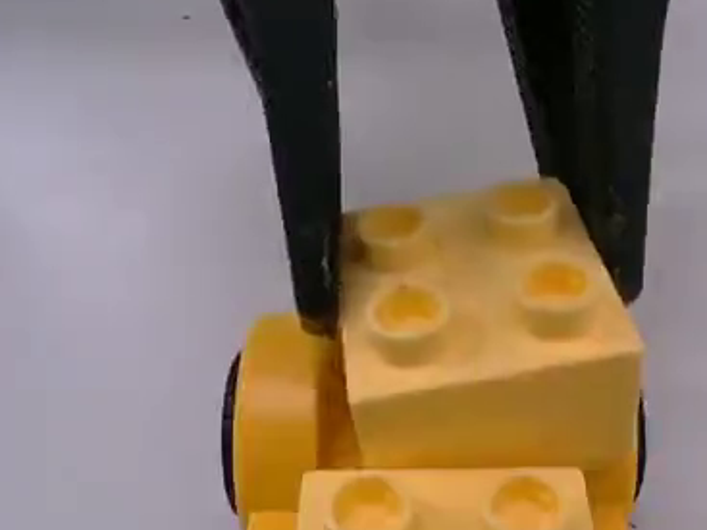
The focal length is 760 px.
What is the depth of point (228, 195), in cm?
19.7
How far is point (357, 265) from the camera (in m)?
0.098
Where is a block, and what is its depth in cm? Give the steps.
Pixel: (488, 328)
Edge pixels: (341, 323), (632, 323)
Span in the image = 632 - 341 = 291 px
Physical span ≈ 3.4 cm
Distance = focal length × physical span / span in the image = 760 × 3.4 / 291 = 8.9 cm
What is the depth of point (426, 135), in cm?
21.4
